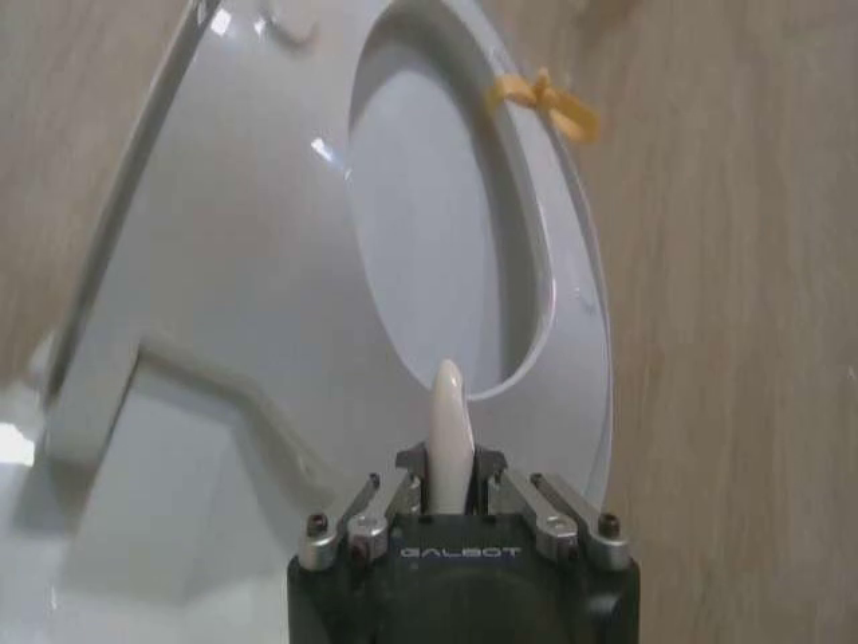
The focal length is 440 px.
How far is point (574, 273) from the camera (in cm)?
40.6
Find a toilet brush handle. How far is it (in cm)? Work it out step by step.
Location: (449, 436)
Edges: (428, 437), (473, 437)
Size in the image = 473 - 428 = 45 px
True size ~ 1.9 cm
Depth = focal length * true size / size in the image = 440 * 1.9 / 45 = 18.6 cm
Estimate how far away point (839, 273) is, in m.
0.503
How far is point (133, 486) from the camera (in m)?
0.208
